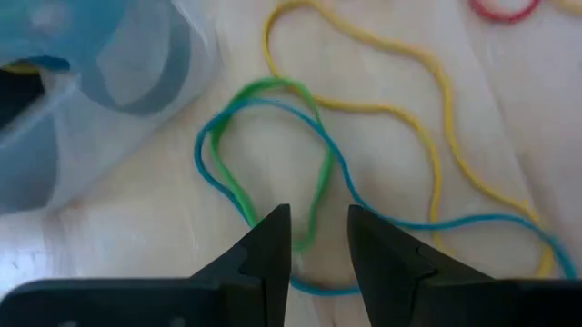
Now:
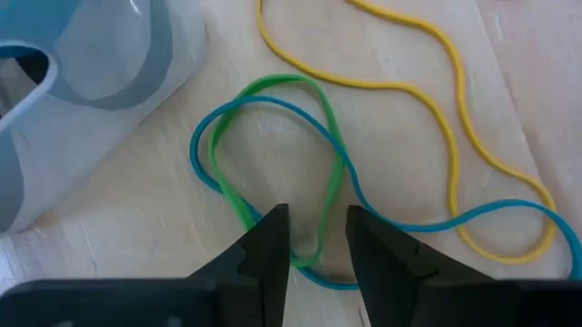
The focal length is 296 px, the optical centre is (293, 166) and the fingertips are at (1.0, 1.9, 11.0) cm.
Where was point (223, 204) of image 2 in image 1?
[224, 203]
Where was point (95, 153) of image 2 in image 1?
[119, 153]
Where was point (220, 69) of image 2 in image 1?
[227, 86]
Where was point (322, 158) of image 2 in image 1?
[313, 162]
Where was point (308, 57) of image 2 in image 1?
[306, 79]
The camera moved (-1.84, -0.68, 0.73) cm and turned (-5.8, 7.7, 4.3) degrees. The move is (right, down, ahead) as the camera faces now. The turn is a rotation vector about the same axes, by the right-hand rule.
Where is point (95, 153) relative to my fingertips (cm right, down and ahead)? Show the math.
In image 1: (119, 153)
Lens distortion: small
Without the rotation = (119, 153) rotated by (5.8, -7.7, -4.3) degrees = (57, 136)
Shift in x = 57 - 95 = -38 px
Pixels from centre = 57 - 293 = -236 px
Depth = (focal length × move right - pixels from centre × move ahead) / shift = (296 × (-1.84) - (-236) × 0.73) / (-38) = (-544.64 - (-172.28)) / (-38) = -372.36 / (-38) = 9.8 cm
Right of the camera = (x - centre x) × depth / focal length = (95 - 293) × 9.8 / 296 = -6.6 cm
Down from the camera = (y - centre y) × depth / focal length = (153 - 166) × 9.8 / 296 = -0.4 cm
From the fingertips = (right, down, depth) - fingertips = (-6.6, -0.4, 9.8) - (1.0, 1.9, 11.0) = (-7.6, -2.3, -1.2) cm
Between the fingers? no
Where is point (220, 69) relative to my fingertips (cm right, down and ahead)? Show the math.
In image 1: (227, 86)
Lens distortion: small
Without the rotation = (227, 86) rotated by (5.8, -7.7, -4.3) degrees = (173, 56)
Shift in x = 173 - 220 = -47 px
Pixels from centre = 173 - 293 = -120 px
Depth = (focal length × move right - pixels from centre × move ahead) / shift = (296 × (-1.84) - (-120) × 0.73) / (-47) = (-544.64 - (-87.6)) / (-47) = -457.04 / (-47) = 9.7 cm
Right of the camera = (x - centre x) × depth / focal length = (220 - 293) × 9.7 / 296 = -2.4 cm
Down from the camera = (y - centre y) × depth / focal length = (69 - 166) × 9.7 / 296 = -3.2 cm
From the fingertips = (right, down, depth) - fingertips = (-2.4, -3.2, 9.7) - (1.0, 1.9, 11.0) = (-3.4, -5.1, -1.3) cm
Between the fingers? no
